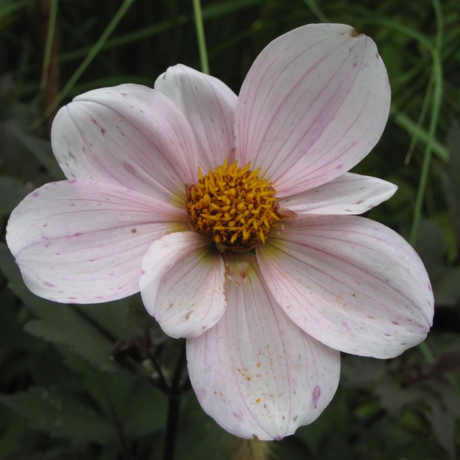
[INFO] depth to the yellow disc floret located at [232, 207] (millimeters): 192
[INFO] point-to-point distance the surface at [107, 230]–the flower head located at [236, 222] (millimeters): 29
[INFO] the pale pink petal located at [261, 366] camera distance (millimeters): 178
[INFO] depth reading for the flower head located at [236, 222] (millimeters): 192
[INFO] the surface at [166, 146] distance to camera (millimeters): 191
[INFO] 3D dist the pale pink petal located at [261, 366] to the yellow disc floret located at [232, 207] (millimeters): 37
